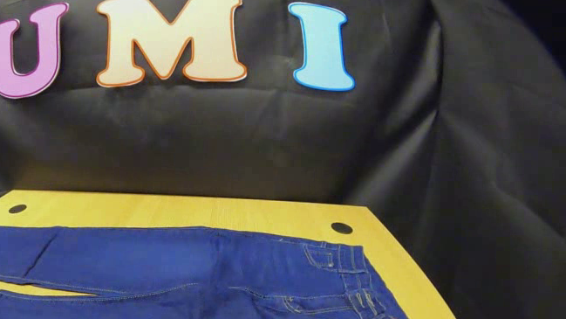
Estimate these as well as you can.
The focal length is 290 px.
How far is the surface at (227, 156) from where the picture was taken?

28.6 inches

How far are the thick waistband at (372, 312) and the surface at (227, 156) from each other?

21.3 inches

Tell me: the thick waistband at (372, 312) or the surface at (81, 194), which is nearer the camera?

the thick waistband at (372, 312)

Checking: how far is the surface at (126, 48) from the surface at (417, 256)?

46.5 inches

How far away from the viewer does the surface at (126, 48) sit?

23.4 inches

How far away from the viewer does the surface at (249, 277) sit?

15.8 inches

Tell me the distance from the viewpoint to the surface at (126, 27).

22.8 inches

